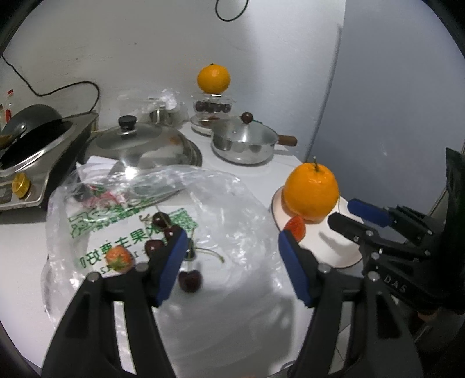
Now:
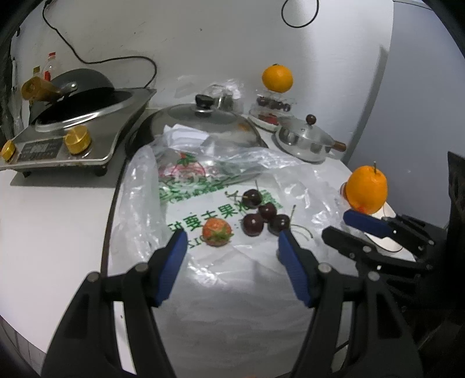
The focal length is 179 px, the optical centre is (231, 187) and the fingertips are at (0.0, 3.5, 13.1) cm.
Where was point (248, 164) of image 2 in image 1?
[156, 186]
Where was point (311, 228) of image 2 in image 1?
[226, 249]
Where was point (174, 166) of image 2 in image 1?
[92, 197]
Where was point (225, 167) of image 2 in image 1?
[139, 190]
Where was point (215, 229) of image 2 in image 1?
[112, 259]
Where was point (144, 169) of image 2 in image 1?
[56, 210]
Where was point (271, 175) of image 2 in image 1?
[187, 191]
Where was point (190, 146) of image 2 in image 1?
[99, 178]
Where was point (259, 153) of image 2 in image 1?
[163, 172]
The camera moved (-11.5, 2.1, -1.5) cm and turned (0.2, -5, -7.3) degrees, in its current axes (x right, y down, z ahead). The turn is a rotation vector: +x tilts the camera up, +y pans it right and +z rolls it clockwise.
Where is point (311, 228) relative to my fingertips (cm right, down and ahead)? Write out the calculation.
Same point in image 1: (226, 249)
Lens distortion: too large to triangulate
Depth by eye ~ 24.0 cm
Right of the camera ~ 11.8 cm
Down from the camera ~ 6.1 cm
From the fingertips = (right, down, depth) - fingertips = (11.8, 6.1, 24.0) - (0.0, 3.5, 13.1) = (11.8, 2.6, 10.9) cm
Between the fingers? no
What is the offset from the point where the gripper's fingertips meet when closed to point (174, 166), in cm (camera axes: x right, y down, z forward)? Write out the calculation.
Same point in image 1: (92, 197)
Lens distortion: too large to triangulate
Depth by eye ~ 24.5 cm
Right of the camera ~ -8.2 cm
Down from the camera ~ -3.0 cm
From the fingertips = (right, down, depth) - fingertips = (-8.2, -3.0, 24.5) - (0.0, 3.5, 13.1) = (-8.2, -6.5, 11.4) cm
Between the fingers? no
